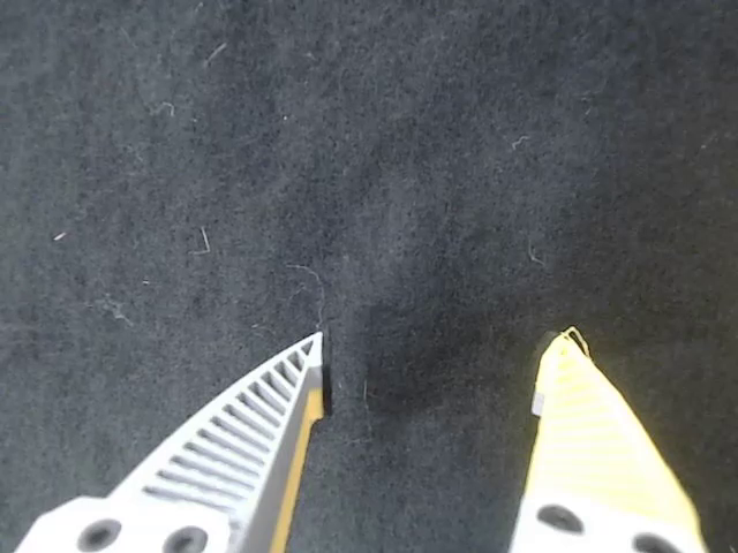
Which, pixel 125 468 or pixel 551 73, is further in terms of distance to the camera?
pixel 125 468

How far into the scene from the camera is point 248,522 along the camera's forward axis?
7.9 cm

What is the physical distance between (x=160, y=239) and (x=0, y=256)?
5.9 cm

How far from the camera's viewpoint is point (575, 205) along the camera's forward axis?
0.132 meters

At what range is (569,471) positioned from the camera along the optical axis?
0.090m

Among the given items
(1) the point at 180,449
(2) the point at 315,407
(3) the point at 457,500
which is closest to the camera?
(1) the point at 180,449

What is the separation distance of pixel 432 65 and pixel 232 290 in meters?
0.085

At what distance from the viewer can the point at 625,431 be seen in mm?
95

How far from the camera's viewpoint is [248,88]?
152 mm

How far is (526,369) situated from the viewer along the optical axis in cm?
13.5

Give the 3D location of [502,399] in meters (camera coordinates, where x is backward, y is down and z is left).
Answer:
(-0.137, 0.031, -0.035)

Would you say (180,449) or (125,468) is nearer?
(180,449)

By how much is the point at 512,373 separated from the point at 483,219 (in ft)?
0.135

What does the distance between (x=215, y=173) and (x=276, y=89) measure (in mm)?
30

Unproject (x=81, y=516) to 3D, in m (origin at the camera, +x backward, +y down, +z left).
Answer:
(-0.076, 0.035, 0.042)

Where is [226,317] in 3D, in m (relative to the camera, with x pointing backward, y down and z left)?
(-0.153, 0.011, 0.042)

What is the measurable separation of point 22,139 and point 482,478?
0.175m

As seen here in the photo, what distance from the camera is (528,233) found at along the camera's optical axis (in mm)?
135

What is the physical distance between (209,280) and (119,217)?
0.118 feet

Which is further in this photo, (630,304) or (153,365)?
(153,365)

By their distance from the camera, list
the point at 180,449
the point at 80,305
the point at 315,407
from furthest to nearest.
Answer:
the point at 80,305
the point at 315,407
the point at 180,449

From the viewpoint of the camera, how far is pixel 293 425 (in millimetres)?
103

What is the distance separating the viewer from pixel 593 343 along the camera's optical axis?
0.132 meters
